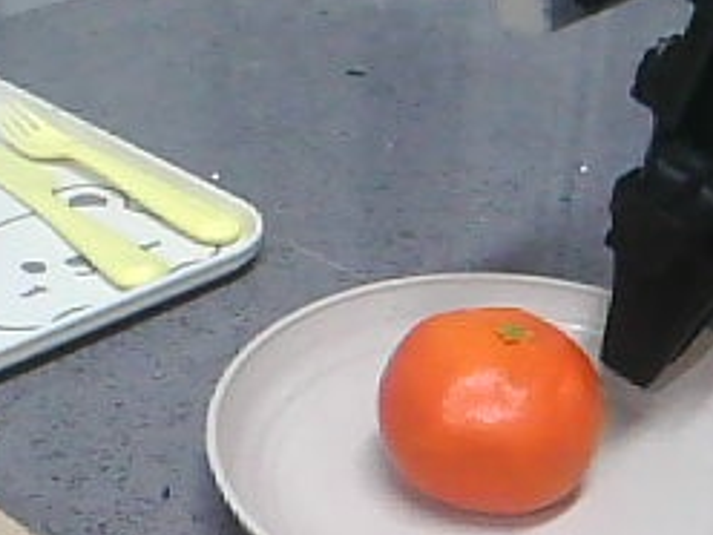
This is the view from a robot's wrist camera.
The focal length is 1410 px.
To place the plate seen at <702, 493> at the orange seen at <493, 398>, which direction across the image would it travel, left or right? Left.
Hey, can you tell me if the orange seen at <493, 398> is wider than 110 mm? No.
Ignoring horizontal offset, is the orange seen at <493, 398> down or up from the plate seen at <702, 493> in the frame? Up.
